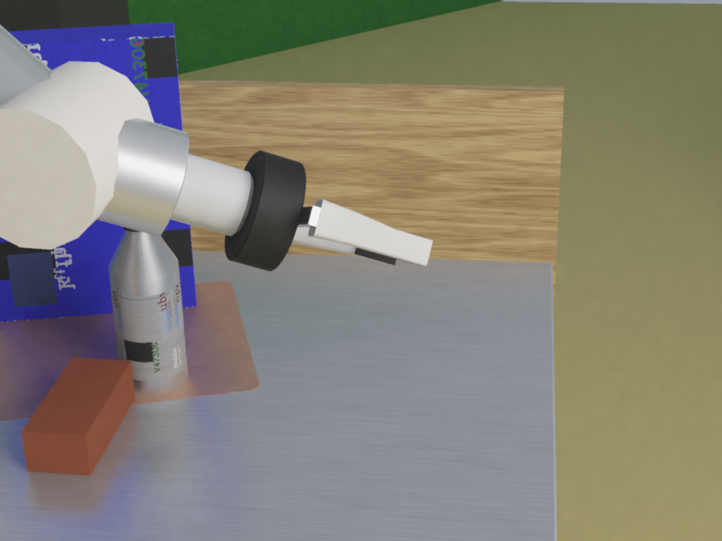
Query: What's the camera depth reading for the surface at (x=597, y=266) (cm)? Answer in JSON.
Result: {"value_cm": 325}
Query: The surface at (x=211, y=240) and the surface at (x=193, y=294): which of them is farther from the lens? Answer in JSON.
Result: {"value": "surface at (x=211, y=240)"}
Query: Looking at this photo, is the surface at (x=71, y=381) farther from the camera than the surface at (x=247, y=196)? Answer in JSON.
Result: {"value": true}
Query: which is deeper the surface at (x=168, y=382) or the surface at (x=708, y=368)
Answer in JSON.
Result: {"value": "surface at (x=708, y=368)"}
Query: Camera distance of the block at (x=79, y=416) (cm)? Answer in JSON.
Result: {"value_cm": 112}
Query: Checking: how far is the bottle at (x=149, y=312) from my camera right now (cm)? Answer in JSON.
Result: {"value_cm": 119}
